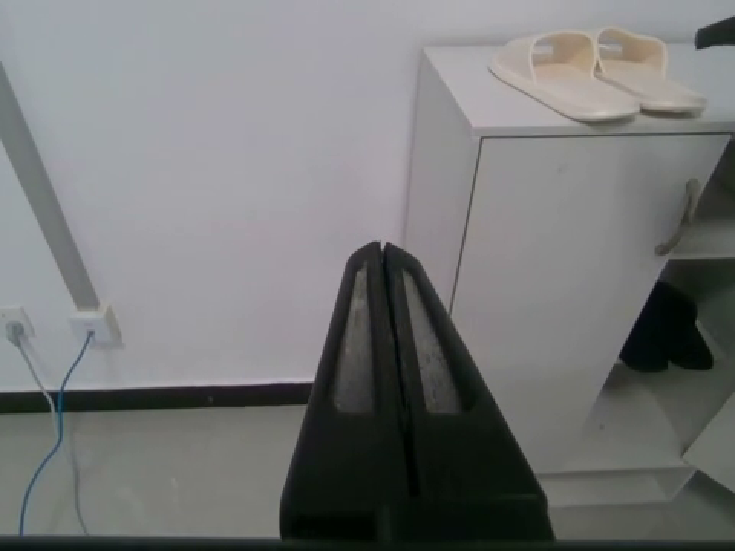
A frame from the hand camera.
Distance from camera to the surface at <360, 117> minus distance to the surface at <173, 25>: what is it? 10.4cm
Quick one: depth of the cabinet located at <573, 306>? 63.8cm
If you stretched a string from the cabinet located at <573, 306> straight to the surface at <302, 302>, how long would it be? 51.2cm
